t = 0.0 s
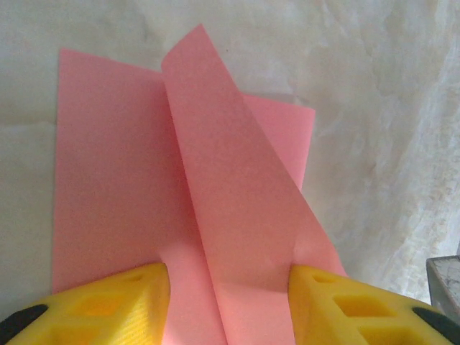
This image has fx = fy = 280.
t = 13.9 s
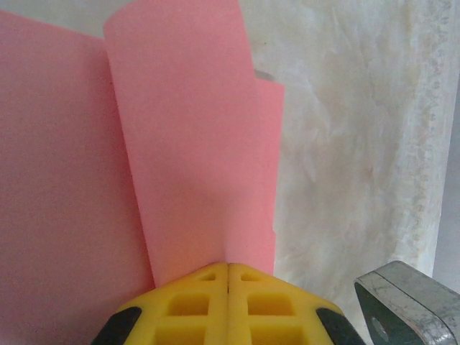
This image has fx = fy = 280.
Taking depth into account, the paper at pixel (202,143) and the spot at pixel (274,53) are 5.4 centimetres apart.
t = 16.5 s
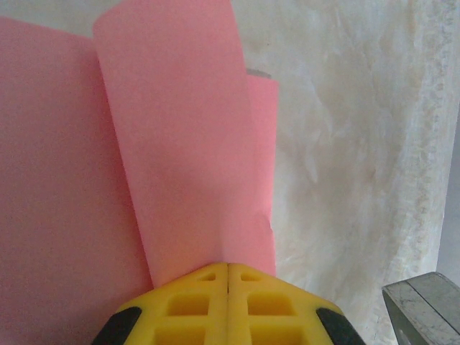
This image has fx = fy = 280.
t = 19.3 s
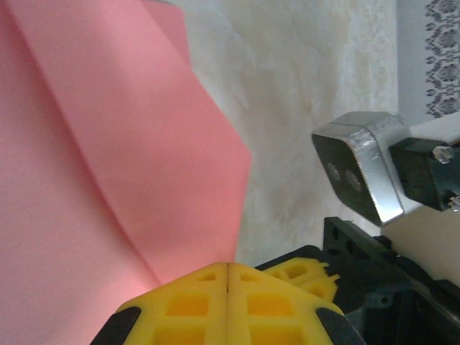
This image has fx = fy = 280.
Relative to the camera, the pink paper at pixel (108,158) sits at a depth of 9.7 centimetres.
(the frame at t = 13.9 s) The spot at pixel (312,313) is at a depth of 6.2 centimetres.
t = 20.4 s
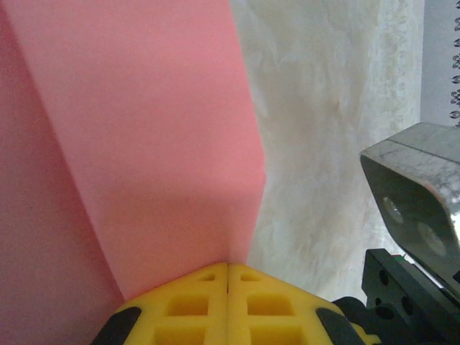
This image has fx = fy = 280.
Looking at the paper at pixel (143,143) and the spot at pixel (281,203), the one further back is the spot at pixel (281,203).
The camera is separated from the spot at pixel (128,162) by 6.6 centimetres.
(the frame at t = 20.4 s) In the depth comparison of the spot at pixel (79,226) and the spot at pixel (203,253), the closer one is the spot at pixel (79,226).
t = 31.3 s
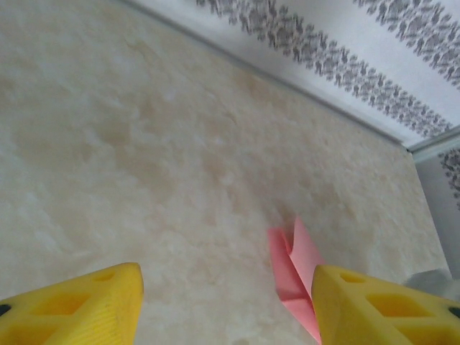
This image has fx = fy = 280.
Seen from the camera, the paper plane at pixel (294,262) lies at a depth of 38.6 centimetres.
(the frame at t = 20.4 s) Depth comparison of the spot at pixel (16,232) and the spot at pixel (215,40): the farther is the spot at pixel (215,40).
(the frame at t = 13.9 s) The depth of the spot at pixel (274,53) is 10.6 centimetres.
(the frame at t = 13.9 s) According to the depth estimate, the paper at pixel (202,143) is 7.6 centimetres from the camera.
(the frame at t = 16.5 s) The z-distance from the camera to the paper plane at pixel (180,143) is 7.2 centimetres.
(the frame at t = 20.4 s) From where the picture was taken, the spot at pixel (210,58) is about 7.9 centimetres away.
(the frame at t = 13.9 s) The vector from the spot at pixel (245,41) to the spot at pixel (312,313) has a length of 7.2 centimetres.
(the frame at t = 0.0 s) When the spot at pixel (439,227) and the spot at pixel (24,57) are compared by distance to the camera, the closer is the spot at pixel (24,57).
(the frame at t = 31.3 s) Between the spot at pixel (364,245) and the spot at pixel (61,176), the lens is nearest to the spot at pixel (61,176).
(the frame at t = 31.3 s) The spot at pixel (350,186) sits 54.2 centimetres from the camera.
